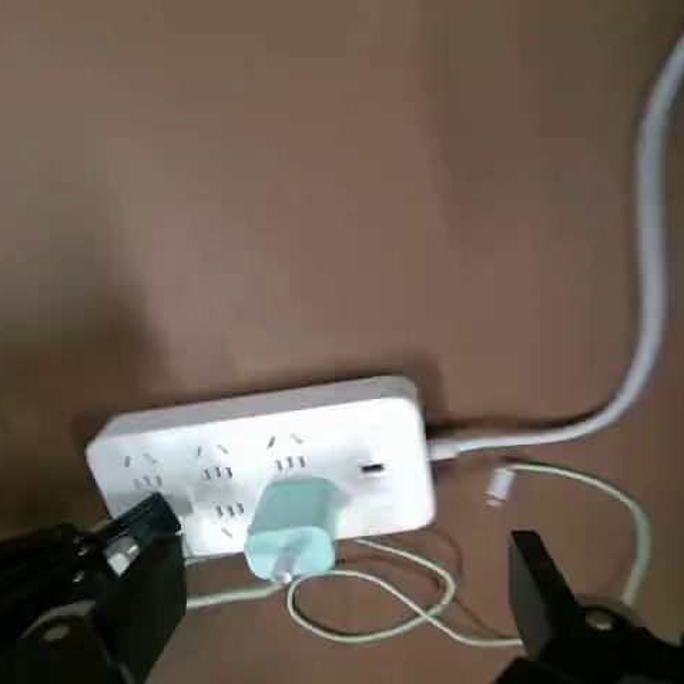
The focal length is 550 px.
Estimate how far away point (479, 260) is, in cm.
28.6
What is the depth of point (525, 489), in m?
0.340
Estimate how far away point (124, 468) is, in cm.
30.2
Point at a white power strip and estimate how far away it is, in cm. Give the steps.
Position in the image: (211, 455)
Edge pixels: (102, 495), (427, 449)
Span in the image = sqrt((427 - 102)^2 + (495 - 449)^2) = 328 px
Real span: about 18.5 cm
Distance from the camera = focal length * real span / span in the image = 550 * 18.5 / 328 = 31.0 cm
